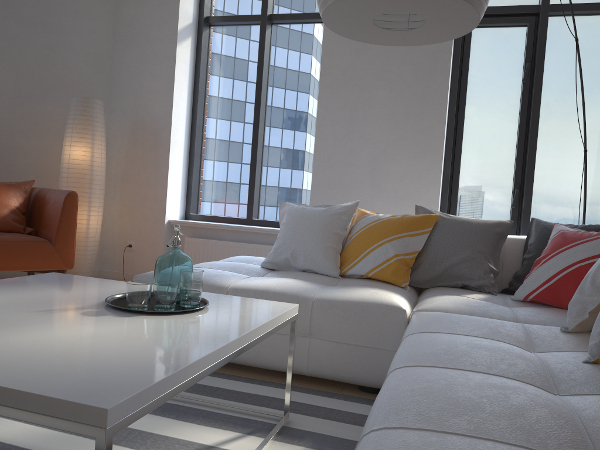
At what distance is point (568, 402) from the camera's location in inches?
45.6

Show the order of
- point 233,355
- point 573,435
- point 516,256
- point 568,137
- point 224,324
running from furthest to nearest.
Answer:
1. point 568,137
2. point 516,256
3. point 224,324
4. point 233,355
5. point 573,435

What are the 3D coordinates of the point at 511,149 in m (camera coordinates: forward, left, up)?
(4.17, -1.70, 0.61)

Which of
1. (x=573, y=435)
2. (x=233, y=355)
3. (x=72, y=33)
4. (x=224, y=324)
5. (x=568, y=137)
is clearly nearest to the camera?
(x=573, y=435)

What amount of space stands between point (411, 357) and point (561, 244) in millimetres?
1366

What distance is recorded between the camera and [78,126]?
4142mm

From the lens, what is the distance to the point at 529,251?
8.98 feet

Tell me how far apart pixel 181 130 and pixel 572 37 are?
10.9 feet

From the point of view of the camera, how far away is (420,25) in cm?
206

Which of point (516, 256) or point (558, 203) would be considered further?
point (558, 203)

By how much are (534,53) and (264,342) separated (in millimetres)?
3272

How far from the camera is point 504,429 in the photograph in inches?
36.9

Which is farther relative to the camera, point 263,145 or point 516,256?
point 263,145

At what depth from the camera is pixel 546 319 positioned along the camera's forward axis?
2.09 meters

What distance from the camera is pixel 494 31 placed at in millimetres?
4201

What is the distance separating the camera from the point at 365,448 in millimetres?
874

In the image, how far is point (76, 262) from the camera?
4200 millimetres

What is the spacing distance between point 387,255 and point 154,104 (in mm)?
2804

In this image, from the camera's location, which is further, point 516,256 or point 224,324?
point 516,256

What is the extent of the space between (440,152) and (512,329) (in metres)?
2.29

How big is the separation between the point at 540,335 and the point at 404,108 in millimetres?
2534

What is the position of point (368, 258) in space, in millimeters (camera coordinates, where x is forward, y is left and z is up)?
(2786, -369, -178)

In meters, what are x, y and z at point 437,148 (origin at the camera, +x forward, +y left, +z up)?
(3.89, -1.03, 0.57)
